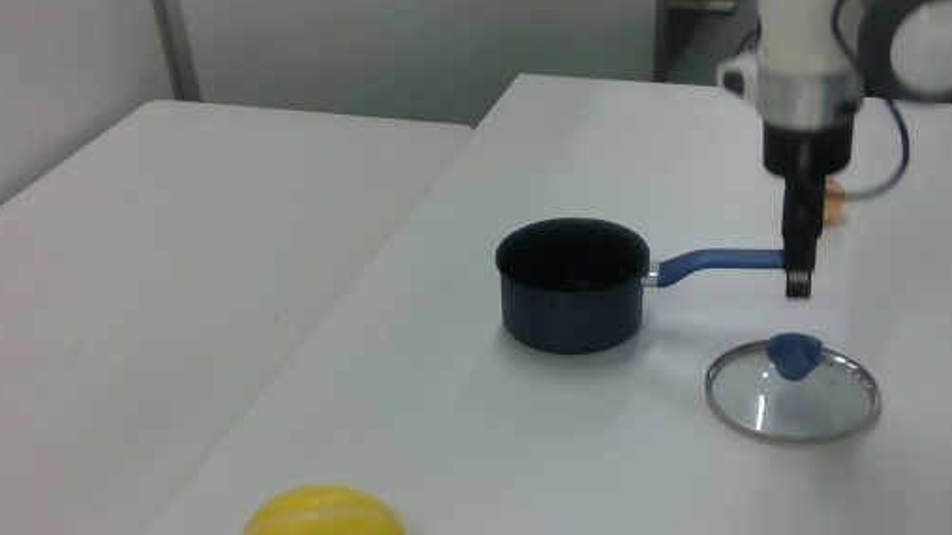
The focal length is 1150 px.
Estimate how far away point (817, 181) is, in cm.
98.6
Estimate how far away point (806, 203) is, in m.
0.992
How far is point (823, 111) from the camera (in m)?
0.939
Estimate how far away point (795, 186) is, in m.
0.994
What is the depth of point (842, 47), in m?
0.912
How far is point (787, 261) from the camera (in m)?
1.002
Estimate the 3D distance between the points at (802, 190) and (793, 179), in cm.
1.3
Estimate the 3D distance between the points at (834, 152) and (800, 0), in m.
0.144
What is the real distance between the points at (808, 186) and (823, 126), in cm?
5.4
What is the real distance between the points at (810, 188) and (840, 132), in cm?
5.3
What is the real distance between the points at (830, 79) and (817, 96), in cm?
1.6
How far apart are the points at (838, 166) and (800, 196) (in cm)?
3.9
